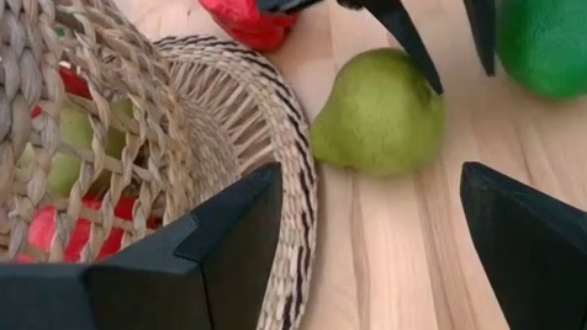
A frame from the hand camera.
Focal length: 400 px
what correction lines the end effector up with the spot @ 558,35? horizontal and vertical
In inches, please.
Right: 4.5 inches, up: 0.9 inches
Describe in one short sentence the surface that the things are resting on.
They are resting on a light-coloured surface with a wood grain.
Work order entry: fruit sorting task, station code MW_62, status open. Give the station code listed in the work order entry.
Station code MW_62
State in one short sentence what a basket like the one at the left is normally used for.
It is normally used for holding or carrying items such as fruit.
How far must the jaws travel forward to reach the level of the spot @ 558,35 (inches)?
About 5.0 inches
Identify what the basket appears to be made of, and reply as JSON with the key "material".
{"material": "woven natural plant fiber"}
